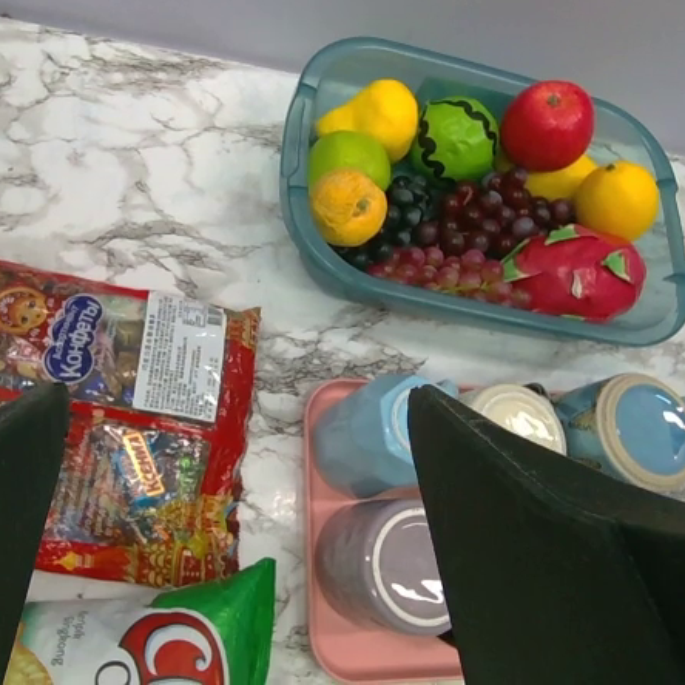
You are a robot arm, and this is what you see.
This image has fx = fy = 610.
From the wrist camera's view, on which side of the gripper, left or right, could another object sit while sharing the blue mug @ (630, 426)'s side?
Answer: right
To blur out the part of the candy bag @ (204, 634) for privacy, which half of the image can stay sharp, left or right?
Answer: right
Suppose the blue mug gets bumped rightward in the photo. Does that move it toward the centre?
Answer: no
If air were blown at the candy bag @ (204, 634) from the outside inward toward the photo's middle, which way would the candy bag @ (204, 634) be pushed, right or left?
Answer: right
